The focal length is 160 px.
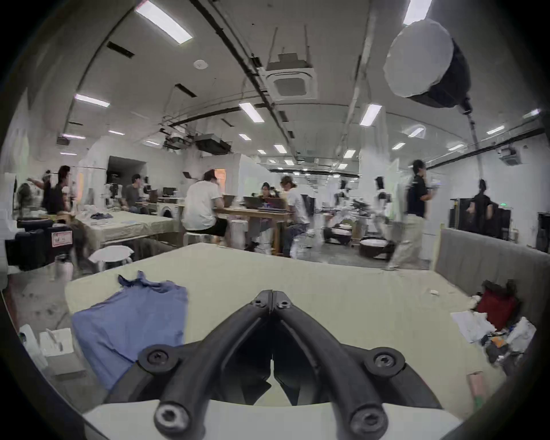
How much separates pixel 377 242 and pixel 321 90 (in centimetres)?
511.4

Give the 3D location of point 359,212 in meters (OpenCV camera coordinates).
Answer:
(1.999, -0.187, 3.549)

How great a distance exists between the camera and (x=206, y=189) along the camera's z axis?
6.128 ft

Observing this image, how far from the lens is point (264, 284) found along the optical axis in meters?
0.737

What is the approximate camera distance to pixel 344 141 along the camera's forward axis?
249.11 inches

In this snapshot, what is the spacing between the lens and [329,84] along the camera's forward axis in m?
3.818

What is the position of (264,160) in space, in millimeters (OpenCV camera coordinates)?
(-534, -3133, 8222)

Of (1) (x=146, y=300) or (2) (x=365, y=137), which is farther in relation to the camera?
(2) (x=365, y=137)

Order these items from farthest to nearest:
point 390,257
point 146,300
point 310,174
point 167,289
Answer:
1. point 310,174
2. point 390,257
3. point 167,289
4. point 146,300

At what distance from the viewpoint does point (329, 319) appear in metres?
0.493

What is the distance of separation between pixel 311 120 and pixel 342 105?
168.2cm

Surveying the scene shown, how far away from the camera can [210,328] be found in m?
0.403

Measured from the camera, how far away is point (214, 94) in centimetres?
437.8

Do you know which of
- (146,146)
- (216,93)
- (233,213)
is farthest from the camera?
(146,146)

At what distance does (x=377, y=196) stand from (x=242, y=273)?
274.9cm

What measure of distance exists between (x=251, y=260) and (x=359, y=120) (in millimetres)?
7149

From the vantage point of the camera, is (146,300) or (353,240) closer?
(146,300)

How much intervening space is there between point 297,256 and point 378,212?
1631 mm

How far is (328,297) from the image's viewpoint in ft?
2.106

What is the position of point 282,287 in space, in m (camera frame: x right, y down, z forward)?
(0.037, 0.317, 0.731)

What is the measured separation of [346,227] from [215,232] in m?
3.357

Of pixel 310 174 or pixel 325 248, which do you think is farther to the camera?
pixel 310 174

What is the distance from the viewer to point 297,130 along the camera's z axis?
7.147m
